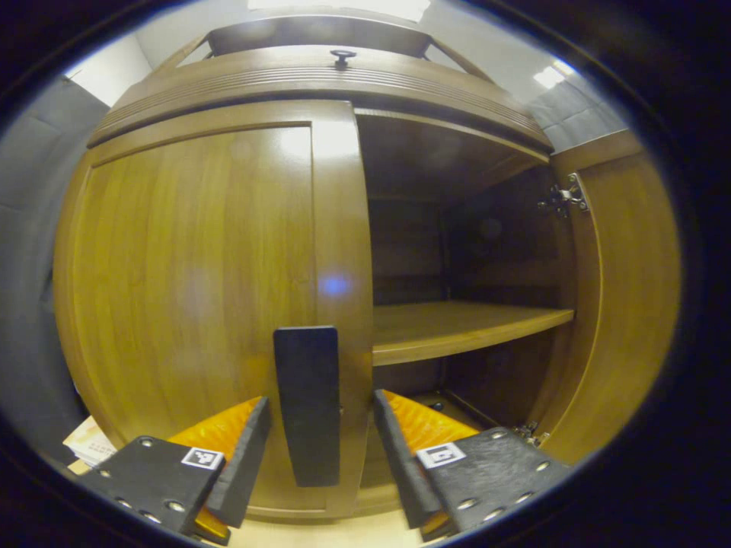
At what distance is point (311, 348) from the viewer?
0.128 meters

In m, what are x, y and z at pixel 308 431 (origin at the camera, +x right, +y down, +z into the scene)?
(-0.030, 0.114, 0.122)

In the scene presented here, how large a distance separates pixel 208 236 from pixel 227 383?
11.7 cm

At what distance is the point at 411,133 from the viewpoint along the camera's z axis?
8.73 inches

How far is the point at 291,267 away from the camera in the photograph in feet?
0.484

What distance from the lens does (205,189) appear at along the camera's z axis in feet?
0.437

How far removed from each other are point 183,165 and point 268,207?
0.274ft

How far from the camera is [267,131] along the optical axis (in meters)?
0.147

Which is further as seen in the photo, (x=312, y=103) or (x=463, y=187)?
(x=463, y=187)

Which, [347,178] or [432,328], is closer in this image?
[347,178]

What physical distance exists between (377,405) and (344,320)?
6.9 centimetres

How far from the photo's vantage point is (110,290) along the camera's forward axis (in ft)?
0.352

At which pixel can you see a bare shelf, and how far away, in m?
(455,327), 0.232 m

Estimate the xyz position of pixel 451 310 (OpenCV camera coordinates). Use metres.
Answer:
(0.139, 0.063, 0.368)

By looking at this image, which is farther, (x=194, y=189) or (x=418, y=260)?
(x=418, y=260)

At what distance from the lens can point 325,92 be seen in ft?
0.535

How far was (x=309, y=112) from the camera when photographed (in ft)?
0.511

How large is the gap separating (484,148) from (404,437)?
0.332 m

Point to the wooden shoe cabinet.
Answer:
(318, 76)
